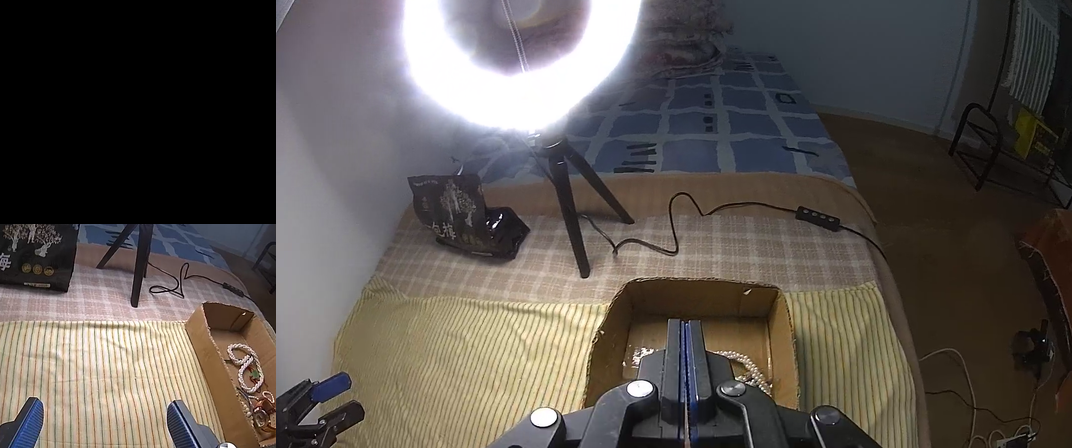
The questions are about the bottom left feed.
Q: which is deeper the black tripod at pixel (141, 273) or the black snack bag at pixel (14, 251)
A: black tripod
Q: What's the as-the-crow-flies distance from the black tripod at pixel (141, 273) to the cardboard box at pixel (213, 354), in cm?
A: 19.8
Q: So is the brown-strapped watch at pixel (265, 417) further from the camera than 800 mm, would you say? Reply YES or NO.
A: NO
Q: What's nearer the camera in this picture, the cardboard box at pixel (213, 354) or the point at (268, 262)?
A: cardboard box at pixel (213, 354)
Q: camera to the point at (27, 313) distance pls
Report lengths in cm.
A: 33.1
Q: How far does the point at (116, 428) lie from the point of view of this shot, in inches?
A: 10.4
